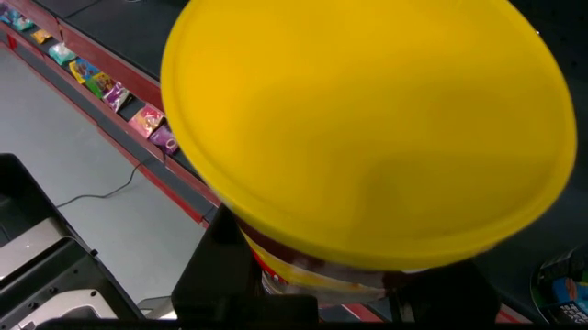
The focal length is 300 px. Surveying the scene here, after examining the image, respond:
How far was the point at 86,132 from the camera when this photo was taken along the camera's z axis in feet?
5.041

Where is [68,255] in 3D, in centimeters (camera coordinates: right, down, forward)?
(-31.5, 12.6, 42.7)

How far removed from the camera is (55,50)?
1.144m

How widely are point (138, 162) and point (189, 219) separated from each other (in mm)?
370

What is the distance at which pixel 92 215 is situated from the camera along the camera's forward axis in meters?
1.354

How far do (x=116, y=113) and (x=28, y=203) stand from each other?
582 millimetres

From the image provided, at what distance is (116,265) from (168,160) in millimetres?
659

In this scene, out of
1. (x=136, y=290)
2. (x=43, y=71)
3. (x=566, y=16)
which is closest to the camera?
(x=566, y=16)

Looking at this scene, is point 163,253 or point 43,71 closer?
point 163,253

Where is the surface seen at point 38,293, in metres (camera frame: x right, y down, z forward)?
(-0.338, 0.170, 0.405)

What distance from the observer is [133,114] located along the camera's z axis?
971mm

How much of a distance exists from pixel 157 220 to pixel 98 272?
36.65 inches

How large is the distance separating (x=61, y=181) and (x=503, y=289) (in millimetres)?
1727

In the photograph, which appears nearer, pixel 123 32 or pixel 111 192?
pixel 123 32

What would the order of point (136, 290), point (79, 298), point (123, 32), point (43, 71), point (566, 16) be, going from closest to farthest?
point (566, 16), point (79, 298), point (123, 32), point (136, 290), point (43, 71)

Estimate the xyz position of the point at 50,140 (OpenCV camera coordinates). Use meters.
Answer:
(-1.203, -0.128, 1.512)

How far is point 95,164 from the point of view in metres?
1.458

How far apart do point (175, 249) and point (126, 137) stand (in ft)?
1.993

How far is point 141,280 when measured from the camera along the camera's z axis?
1.196 meters

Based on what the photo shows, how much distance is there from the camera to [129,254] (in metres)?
1.253

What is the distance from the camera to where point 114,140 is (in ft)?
4.717

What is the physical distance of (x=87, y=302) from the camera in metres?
0.400

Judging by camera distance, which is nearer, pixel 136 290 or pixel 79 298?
pixel 79 298
